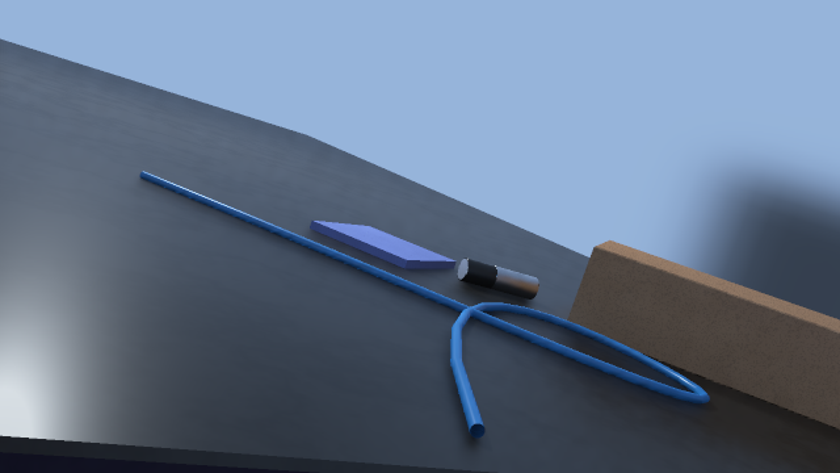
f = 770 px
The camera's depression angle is 7°.
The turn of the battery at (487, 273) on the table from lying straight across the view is 18°.
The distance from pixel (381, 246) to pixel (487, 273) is 66 mm.
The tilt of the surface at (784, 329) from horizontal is 90°.
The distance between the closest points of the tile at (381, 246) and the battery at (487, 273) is 15 mm.
